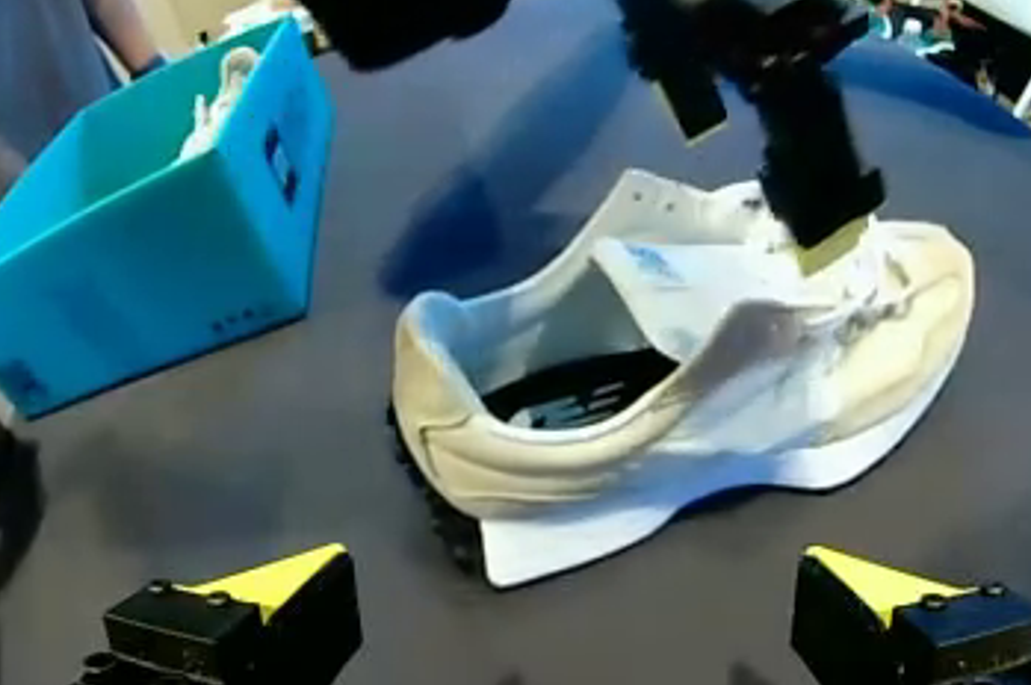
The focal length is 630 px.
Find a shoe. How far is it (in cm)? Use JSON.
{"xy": [660, 403], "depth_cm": 20.3}
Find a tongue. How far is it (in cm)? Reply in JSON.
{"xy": [680, 279], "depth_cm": 24.2}
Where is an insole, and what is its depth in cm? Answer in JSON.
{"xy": [580, 394], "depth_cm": 27.0}
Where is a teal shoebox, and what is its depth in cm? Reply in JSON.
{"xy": [128, 261], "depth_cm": 32.9}
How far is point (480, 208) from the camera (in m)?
0.466
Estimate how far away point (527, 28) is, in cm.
77.5
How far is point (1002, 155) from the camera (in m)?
0.429
